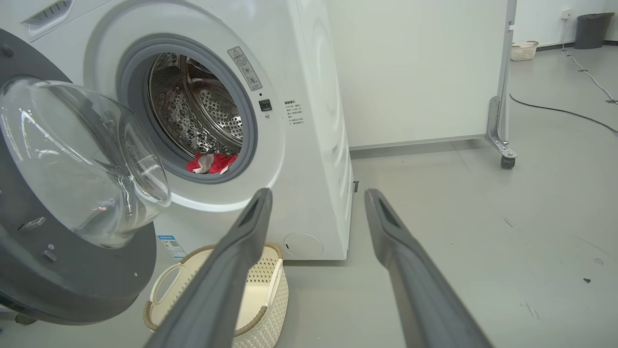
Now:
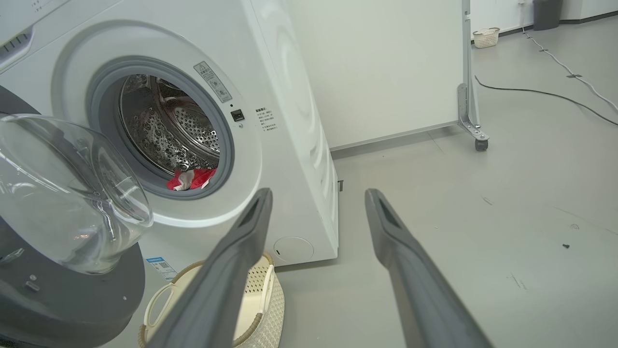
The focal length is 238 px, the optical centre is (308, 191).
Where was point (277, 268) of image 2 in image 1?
[285, 262]
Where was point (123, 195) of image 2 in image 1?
[144, 172]
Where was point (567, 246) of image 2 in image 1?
[587, 281]
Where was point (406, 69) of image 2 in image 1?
[439, 75]
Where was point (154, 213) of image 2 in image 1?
[172, 193]
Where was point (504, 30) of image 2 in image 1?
[543, 44]
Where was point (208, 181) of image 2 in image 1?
[228, 168]
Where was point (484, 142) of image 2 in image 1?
[511, 160]
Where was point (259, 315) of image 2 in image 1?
[263, 308]
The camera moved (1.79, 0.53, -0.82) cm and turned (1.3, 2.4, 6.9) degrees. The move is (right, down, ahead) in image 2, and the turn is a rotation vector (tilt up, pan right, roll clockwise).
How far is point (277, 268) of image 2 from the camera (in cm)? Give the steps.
Same point in image 1: (285, 262)
Lens distortion: small
With the camera's turn undone = (285, 262) rotated by (-1.3, -2.4, -6.9) degrees = (284, 271)
Shift in x = 284 - 277 = 7 px, too small to triangulate
Depth by eye: about 74.0 cm
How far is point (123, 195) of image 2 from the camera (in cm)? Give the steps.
Same point in image 1: (144, 172)
Lens distortion: small
With the camera's turn undone = (144, 172) rotated by (-1.3, -2.4, -6.9) degrees = (128, 198)
Shift in x = 128 - 123 = 5 px, too small to triangulate
Depth by eye: about 41.0 cm
